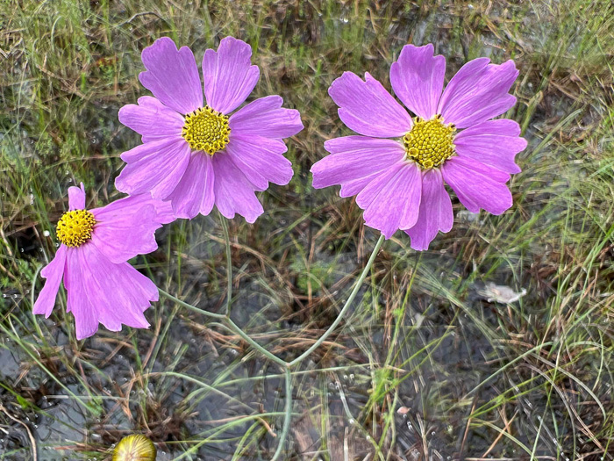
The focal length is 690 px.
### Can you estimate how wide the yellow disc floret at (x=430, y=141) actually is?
1.2cm

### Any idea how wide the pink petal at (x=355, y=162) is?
1.2cm

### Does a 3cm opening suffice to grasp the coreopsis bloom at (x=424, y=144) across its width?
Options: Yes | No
No

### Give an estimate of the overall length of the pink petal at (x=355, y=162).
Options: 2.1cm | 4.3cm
2.1cm

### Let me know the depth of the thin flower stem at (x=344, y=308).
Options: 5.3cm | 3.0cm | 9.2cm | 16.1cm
16.1cm

